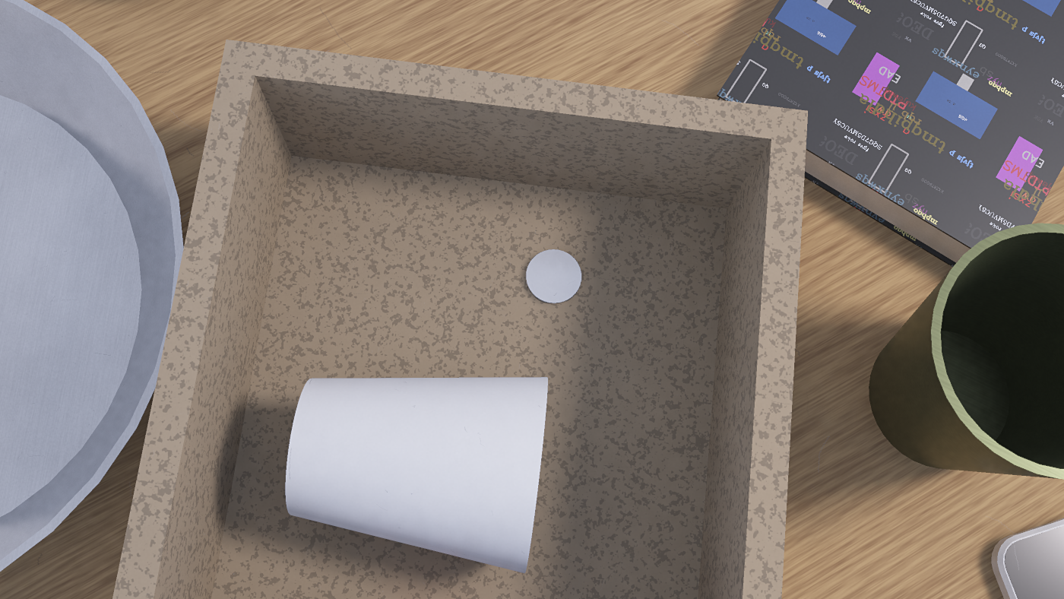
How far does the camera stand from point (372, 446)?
1.152ft

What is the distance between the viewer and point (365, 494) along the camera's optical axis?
1.154ft

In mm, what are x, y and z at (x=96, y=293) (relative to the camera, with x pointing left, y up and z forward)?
(168, 2, 420)

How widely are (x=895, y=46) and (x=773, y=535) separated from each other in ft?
0.70

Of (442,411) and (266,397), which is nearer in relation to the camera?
(442,411)

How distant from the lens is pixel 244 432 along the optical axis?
1.346 ft

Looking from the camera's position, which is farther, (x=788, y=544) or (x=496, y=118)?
(x=788, y=544)

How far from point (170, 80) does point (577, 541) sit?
0.25m

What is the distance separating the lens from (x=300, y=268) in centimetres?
42.7

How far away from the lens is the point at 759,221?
0.37 meters

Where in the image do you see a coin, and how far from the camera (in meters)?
[553, 277], 0.428 meters

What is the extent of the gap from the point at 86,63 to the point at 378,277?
0.13m

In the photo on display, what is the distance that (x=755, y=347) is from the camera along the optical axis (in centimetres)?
35.6

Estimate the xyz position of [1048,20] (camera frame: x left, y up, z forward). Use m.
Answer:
(-0.211, 0.114, 0.446)

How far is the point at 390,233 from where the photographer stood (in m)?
0.43

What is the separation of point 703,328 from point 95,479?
0.745 feet

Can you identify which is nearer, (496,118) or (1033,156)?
(496,118)

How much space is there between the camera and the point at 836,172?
0.43 m
